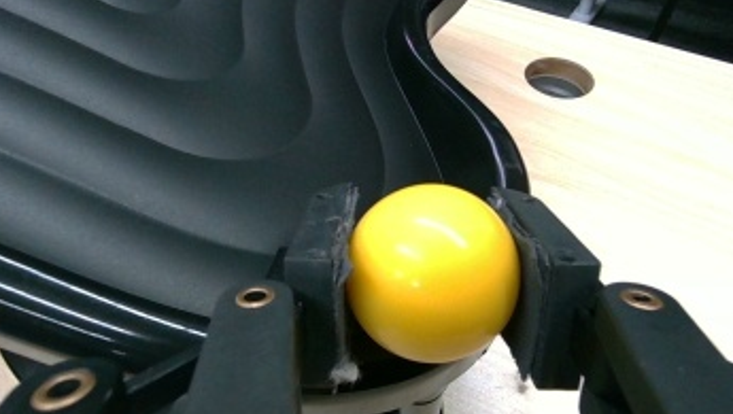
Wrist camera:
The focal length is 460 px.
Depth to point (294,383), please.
54 millimeters
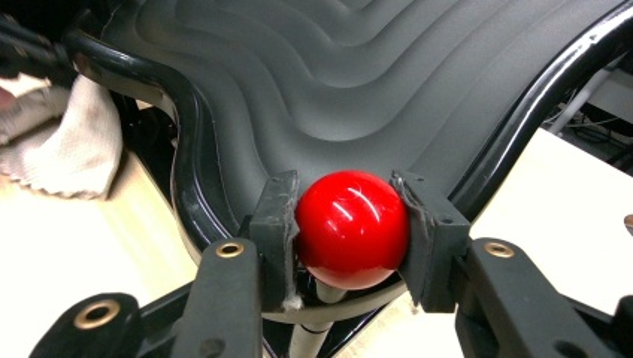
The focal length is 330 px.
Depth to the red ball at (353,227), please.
83 millimeters
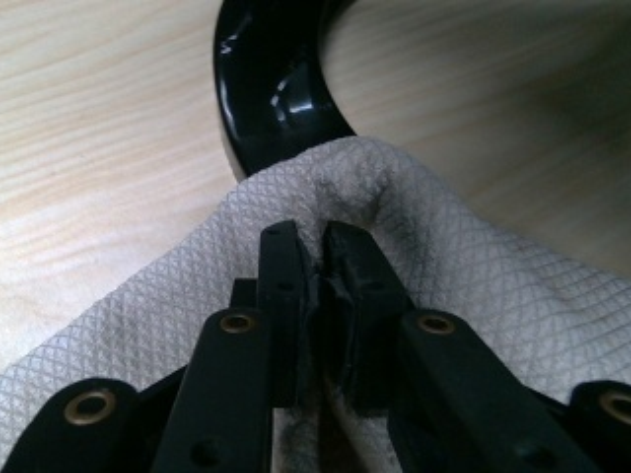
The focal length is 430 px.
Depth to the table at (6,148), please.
142 millimeters
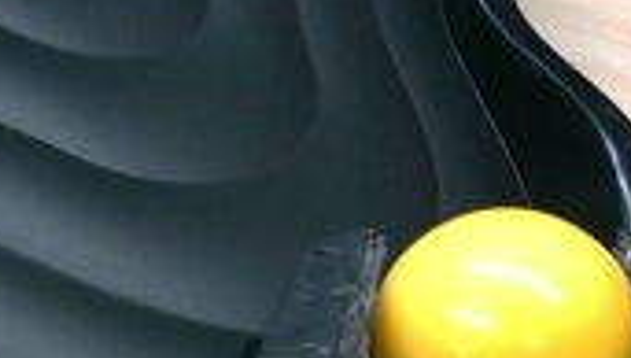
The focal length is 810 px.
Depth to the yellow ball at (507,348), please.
79 millimeters
